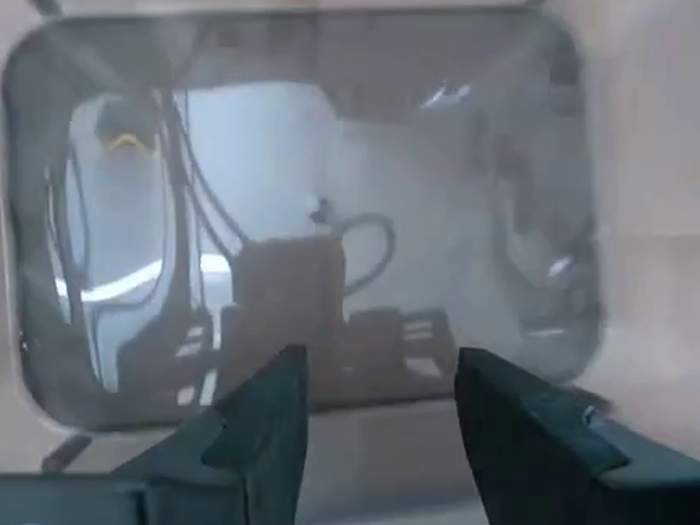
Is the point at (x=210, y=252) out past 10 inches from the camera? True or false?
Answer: false
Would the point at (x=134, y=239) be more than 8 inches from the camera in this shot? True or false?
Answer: false
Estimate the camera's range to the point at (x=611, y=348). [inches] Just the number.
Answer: 6.6
